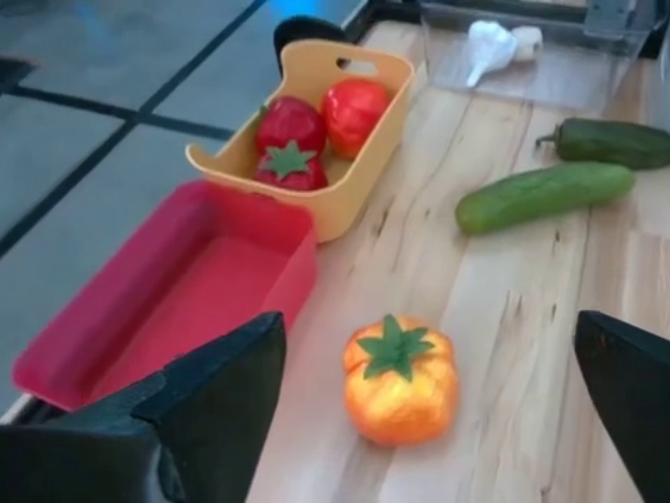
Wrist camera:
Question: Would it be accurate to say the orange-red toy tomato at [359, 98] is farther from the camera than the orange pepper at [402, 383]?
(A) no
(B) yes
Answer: B

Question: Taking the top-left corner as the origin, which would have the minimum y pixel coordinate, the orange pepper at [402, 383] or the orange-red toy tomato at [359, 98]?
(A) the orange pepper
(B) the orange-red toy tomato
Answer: B

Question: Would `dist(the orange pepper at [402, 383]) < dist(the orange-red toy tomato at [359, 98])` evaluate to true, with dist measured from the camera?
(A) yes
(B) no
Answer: A

